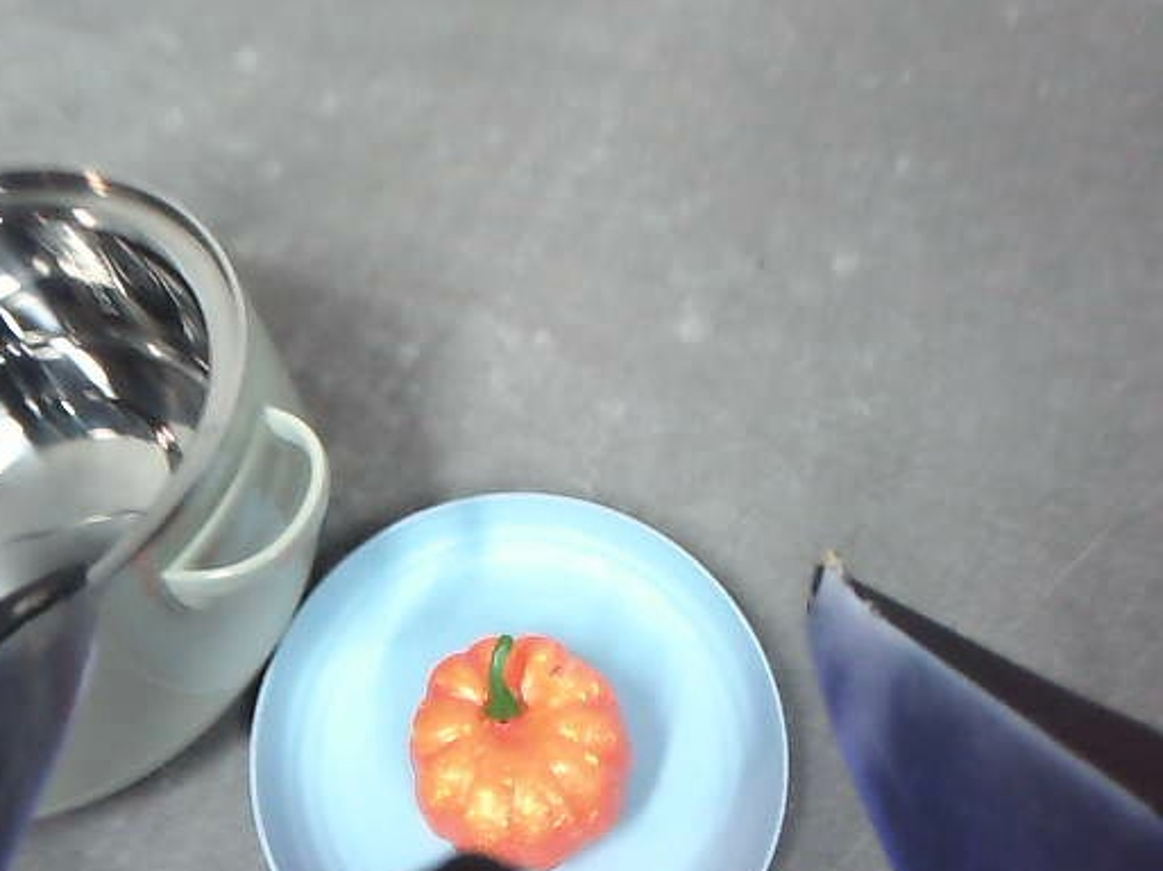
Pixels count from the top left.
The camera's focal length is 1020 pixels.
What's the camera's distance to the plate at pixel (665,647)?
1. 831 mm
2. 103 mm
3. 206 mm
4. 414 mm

4.

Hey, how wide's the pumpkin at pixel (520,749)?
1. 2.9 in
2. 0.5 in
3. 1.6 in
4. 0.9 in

1.

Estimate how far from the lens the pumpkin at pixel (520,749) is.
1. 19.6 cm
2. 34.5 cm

2.

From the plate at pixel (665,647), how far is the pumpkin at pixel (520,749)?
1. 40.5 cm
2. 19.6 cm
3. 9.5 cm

3.

